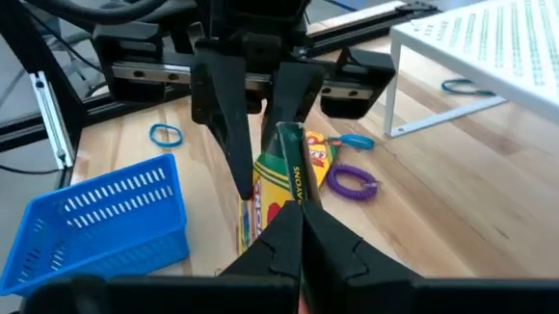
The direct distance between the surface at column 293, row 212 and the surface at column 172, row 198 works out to 0.29 metres.
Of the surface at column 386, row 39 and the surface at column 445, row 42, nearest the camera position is the surface at column 445, row 42.
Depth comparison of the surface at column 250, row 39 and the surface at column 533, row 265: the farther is the surface at column 533, row 265.
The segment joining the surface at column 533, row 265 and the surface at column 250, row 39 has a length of 0.28 metres.
